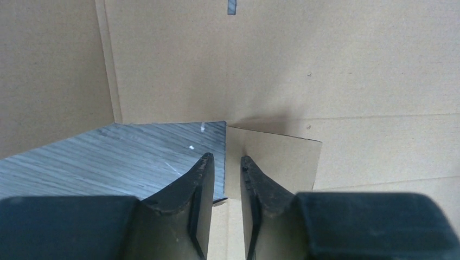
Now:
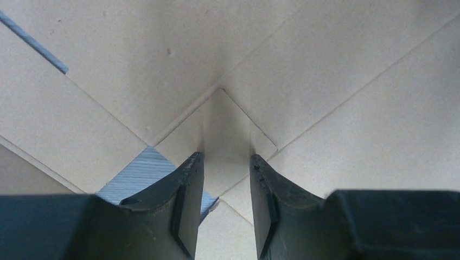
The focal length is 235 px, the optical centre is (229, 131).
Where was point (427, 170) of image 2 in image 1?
out of view
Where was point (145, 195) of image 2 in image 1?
on the gripper
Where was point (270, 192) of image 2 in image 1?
on the gripper
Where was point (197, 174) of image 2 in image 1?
on the gripper
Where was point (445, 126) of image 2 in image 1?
out of view
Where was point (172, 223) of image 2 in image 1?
on the gripper
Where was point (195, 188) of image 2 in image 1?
on the gripper
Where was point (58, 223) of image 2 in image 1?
on the gripper
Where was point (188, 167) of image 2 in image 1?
on the gripper
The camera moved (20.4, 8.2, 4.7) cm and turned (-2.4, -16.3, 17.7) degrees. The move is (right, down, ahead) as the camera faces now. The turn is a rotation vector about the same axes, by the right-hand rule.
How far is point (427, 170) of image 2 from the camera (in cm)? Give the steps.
Match in image 1: out of view, so can't triangulate
Depth by eye ≈ 16.4 cm
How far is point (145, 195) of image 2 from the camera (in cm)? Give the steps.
Match in image 1: it moves with the camera, so can't triangulate
Depth by eye ≈ 8.1 cm
